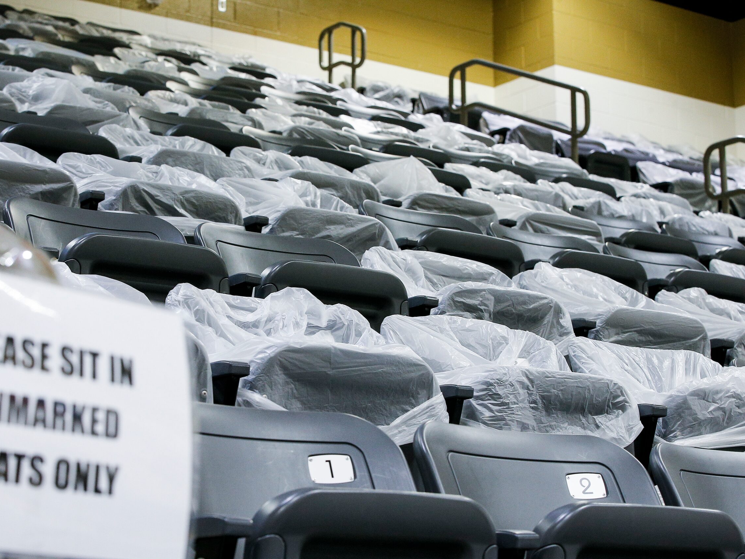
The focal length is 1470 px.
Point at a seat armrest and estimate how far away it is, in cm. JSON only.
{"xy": [647, 430], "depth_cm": 308.6}
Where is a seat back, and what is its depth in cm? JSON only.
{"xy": [527, 471], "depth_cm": 259.1}
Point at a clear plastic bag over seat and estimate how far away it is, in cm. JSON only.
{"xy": [306, 353], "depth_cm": 266.0}
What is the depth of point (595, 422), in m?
2.96
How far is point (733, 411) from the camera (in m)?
3.12
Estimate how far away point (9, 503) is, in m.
1.35
